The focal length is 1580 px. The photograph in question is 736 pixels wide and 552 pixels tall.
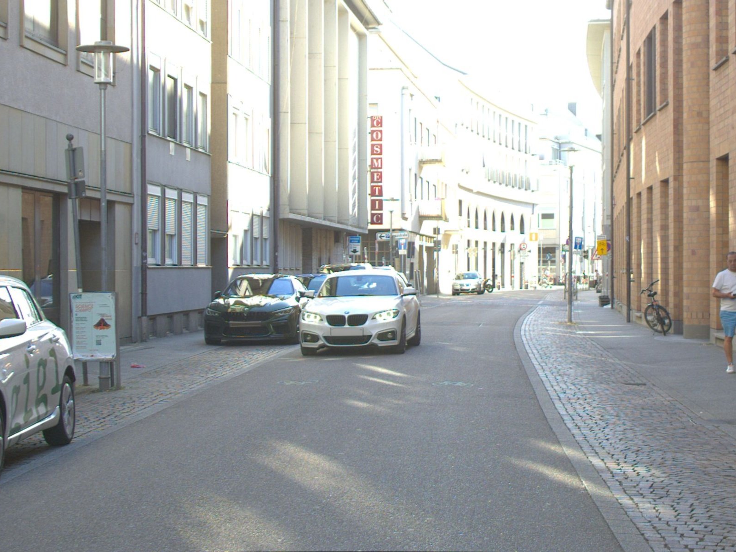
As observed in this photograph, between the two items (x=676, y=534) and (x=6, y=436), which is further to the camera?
(x=6, y=436)

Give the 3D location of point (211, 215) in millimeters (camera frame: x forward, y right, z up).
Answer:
(36615, -3637, 1407)

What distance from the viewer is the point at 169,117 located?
32978 millimetres

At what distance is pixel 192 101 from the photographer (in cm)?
3459

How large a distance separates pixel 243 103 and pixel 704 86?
525 inches

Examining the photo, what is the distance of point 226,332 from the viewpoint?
30.9 meters

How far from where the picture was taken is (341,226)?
2380 inches

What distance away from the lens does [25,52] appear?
23.7 m

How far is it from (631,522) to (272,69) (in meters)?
36.8

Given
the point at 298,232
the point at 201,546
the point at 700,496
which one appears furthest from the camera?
the point at 298,232

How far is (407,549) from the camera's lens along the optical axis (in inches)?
324

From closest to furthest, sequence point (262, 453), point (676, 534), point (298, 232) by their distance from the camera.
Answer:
point (676, 534), point (262, 453), point (298, 232)

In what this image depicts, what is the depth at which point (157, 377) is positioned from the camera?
71.5 feet

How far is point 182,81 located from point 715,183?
11.3m

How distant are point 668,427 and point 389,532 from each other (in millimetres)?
6953

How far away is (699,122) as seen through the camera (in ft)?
105

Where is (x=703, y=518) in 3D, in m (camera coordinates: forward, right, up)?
(9.55, 2.02, -1.45)

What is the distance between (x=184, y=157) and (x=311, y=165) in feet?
58.2

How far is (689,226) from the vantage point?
34335 millimetres

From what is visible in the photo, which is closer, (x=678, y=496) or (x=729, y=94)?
(x=678, y=496)

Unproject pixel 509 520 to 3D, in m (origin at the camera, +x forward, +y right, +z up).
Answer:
(9.11, 0.82, -1.40)

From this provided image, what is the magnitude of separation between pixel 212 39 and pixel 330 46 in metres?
18.5

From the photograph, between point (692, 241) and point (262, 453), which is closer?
point (262, 453)
